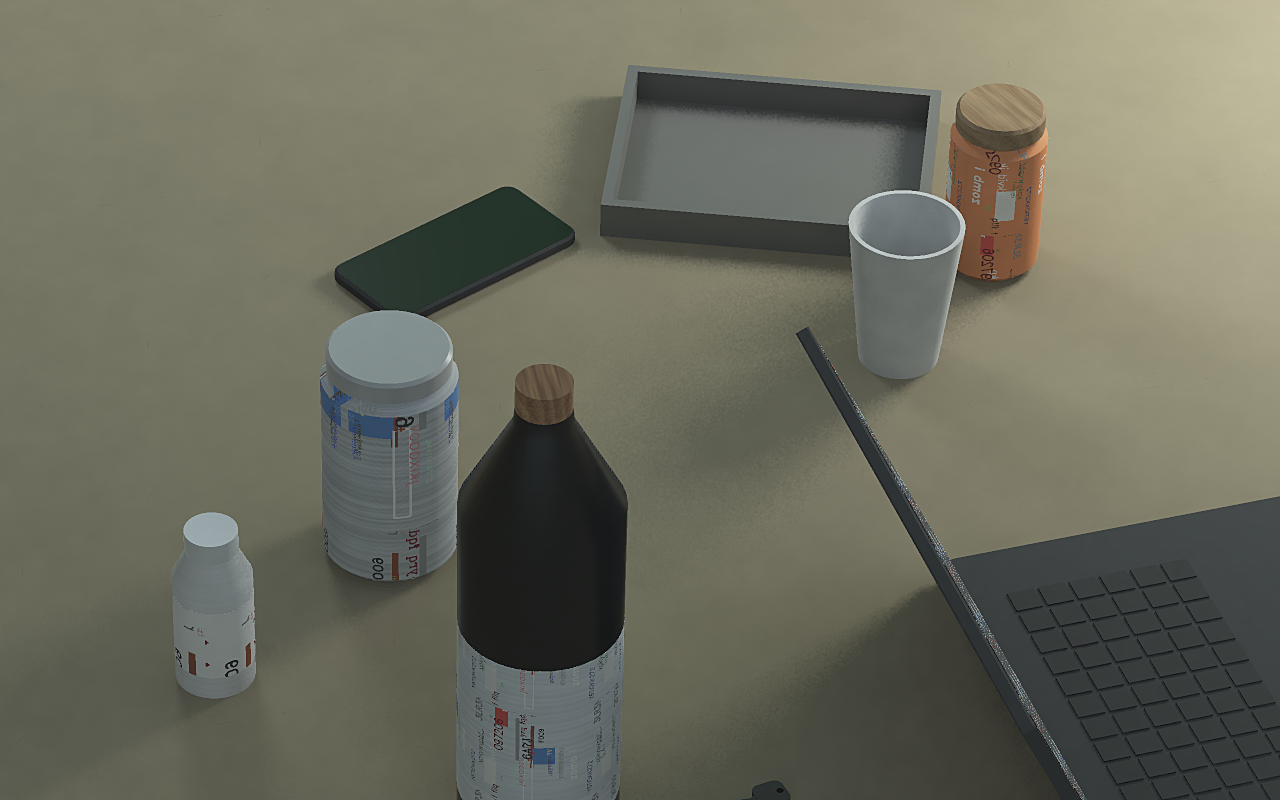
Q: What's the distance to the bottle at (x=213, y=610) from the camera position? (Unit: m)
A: It's about 2.82 meters away.
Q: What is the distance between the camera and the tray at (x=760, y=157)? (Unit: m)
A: It's about 3.28 meters away.
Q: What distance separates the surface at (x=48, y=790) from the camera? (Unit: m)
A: 2.79 meters from the camera.
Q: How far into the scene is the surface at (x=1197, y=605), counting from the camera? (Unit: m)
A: It's roughly 2.92 meters from the lens.
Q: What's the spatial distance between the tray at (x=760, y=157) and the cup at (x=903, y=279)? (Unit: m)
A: Just about 0.26 meters.
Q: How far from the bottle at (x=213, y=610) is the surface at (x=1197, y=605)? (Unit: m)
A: Close to 0.56 meters.
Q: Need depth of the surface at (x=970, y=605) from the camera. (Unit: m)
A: Close to 2.71 meters.
